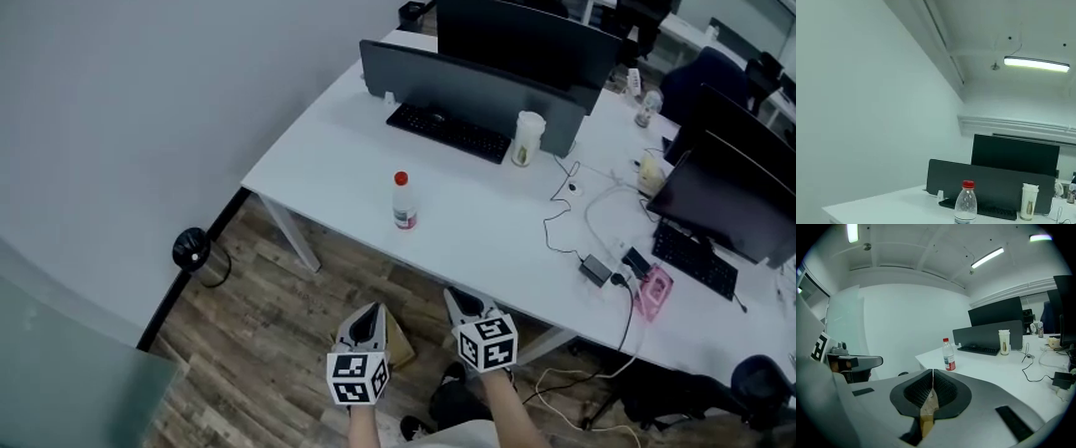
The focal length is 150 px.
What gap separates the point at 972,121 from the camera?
3.697 meters

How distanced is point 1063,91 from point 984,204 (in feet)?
12.928

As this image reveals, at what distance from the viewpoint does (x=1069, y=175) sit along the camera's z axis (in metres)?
2.395

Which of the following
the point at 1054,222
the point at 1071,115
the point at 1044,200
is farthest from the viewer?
the point at 1071,115

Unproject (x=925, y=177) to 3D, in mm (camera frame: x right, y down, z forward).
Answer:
(-227, 1068, 2373)

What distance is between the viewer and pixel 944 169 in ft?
2.984

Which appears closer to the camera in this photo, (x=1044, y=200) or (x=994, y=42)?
(x=1044, y=200)

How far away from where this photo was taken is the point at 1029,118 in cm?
316.7

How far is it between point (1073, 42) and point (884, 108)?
332.0cm

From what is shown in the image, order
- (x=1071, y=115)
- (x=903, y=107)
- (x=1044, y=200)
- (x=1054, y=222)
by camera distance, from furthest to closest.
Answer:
(x=1071, y=115) → (x=903, y=107) → (x=1044, y=200) → (x=1054, y=222)

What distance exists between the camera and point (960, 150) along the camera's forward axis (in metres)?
3.776

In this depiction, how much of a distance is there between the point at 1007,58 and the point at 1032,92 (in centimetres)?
154.8

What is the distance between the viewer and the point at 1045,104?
312.4 centimetres

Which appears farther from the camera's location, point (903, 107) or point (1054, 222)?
point (903, 107)

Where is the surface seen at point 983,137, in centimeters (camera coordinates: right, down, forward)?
(31.9, 16.5, 97.6)

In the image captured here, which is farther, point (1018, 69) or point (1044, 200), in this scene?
point (1018, 69)

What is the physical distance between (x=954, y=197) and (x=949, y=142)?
97.24 inches

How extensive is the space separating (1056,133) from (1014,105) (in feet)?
4.245

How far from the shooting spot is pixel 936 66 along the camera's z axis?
2941mm

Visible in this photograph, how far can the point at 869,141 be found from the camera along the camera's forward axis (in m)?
1.559

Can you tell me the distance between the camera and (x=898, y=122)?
196.5cm

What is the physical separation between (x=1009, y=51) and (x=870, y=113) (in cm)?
261.9

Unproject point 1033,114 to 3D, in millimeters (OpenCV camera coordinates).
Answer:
(2336, -84, 3180)
